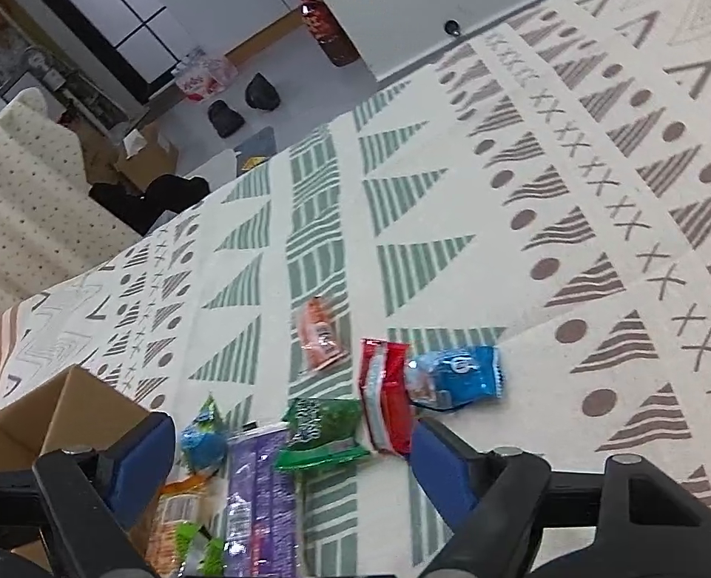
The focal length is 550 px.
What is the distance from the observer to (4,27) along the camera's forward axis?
98.88 inches

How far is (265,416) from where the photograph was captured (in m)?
0.362

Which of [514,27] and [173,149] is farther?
[173,149]

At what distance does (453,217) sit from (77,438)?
29.3cm

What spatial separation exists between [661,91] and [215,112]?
75.16 inches

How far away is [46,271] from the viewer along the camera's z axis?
90.0 cm

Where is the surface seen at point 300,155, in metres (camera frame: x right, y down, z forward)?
(-0.056, -0.142, 0.570)

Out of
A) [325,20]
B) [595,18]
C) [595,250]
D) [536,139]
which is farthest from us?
[325,20]

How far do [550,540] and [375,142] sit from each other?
1.267 ft

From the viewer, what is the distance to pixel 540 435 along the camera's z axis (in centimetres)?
24.8

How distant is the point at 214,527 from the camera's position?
12.34 inches

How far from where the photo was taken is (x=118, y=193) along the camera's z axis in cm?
158.6

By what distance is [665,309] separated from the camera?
24.8 cm

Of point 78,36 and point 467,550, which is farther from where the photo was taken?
point 78,36

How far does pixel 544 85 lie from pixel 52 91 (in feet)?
9.978

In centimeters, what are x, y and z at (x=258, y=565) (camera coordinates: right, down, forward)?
(-4.6, 14.0, 25.2)

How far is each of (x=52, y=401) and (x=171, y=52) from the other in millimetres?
3123

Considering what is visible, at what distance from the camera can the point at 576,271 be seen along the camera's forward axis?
29.4cm

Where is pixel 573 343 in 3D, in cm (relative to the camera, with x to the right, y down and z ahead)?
(11.4, 2.8, 26.9)

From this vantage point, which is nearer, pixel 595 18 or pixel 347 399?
pixel 347 399

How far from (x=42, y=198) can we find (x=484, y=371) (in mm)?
904

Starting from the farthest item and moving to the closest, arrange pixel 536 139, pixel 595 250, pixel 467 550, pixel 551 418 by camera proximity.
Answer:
1. pixel 536 139
2. pixel 595 250
3. pixel 551 418
4. pixel 467 550

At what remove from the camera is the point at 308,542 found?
0.275 m
